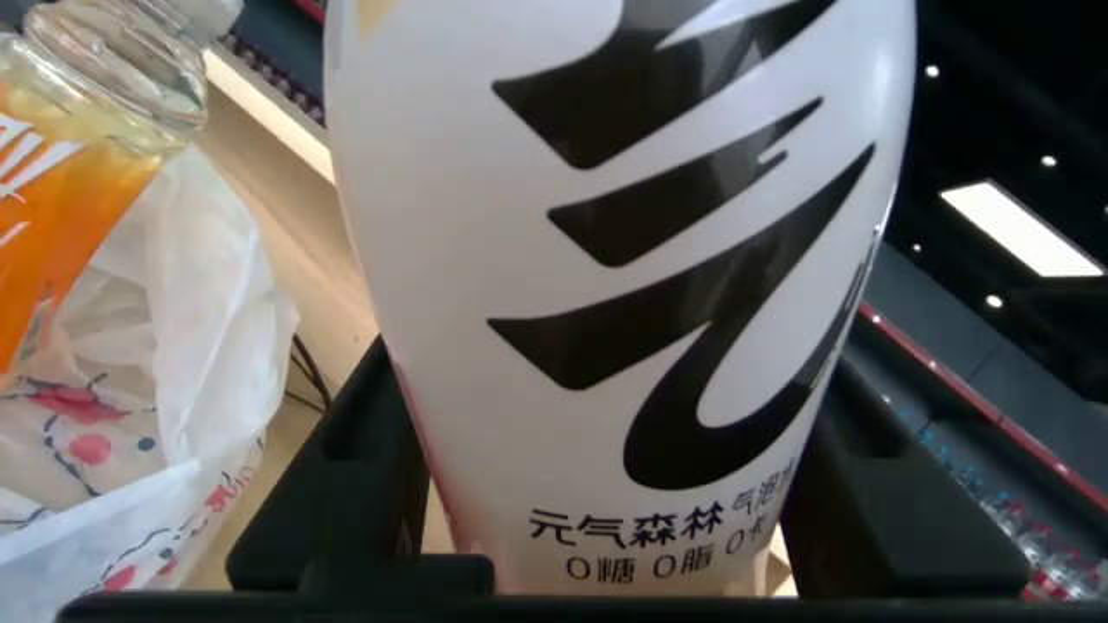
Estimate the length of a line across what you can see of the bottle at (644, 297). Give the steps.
True span ≈ 5.6 cm
Edges: (373, 297), (857, 297)
Span in the image = 857 - 373 = 484 px
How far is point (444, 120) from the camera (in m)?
0.051
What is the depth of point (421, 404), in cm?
7.2
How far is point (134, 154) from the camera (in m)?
0.232
